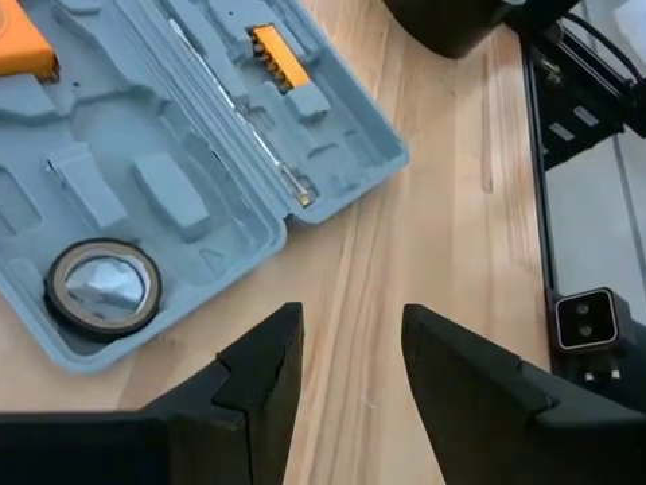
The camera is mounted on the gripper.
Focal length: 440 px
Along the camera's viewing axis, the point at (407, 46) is 16 inches out.
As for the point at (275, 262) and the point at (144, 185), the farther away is the point at (275, 262).
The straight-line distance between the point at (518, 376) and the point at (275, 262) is 8 inches.
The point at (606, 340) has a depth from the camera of 12 inches.
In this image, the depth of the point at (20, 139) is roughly 8 inches.
